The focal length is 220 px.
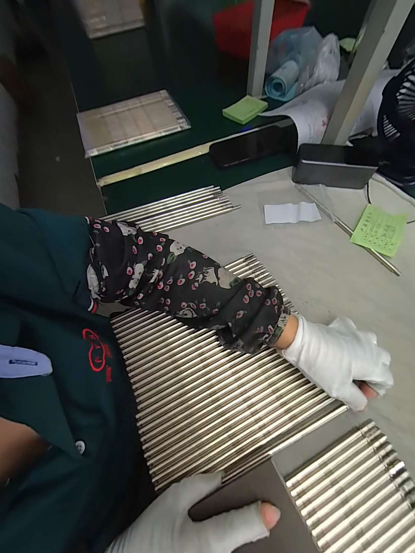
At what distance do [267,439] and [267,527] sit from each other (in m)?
0.072

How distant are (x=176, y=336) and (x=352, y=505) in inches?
9.83

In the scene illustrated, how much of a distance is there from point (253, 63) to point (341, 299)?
2.023ft

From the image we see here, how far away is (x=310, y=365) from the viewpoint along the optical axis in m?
0.222

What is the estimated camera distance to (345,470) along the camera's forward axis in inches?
9.10

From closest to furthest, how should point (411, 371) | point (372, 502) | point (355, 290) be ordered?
point (372, 502) < point (411, 371) < point (355, 290)

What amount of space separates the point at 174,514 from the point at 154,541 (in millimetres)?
21

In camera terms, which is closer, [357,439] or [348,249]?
[357,439]

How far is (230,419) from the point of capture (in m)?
0.257

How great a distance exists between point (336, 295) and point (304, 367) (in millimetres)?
147

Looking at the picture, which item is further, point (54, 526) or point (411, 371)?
point (411, 371)

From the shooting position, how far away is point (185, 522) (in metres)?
0.190

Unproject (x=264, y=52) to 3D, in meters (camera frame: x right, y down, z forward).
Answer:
(0.134, -0.530, 0.524)

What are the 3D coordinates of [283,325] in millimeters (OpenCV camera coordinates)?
(78, 50, 226)

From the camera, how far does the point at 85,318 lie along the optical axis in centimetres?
25.0

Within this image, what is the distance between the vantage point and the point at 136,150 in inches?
21.20

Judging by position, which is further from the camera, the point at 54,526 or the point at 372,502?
the point at 372,502

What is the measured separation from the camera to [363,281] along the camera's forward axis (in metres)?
0.331

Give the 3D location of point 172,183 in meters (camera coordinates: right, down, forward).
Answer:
(-0.076, -0.201, 0.479)

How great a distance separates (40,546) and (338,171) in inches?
22.79

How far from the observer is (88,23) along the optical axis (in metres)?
1.050

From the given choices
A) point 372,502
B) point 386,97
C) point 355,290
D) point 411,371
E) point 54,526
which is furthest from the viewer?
point 386,97

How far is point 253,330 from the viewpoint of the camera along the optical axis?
22.5 centimetres
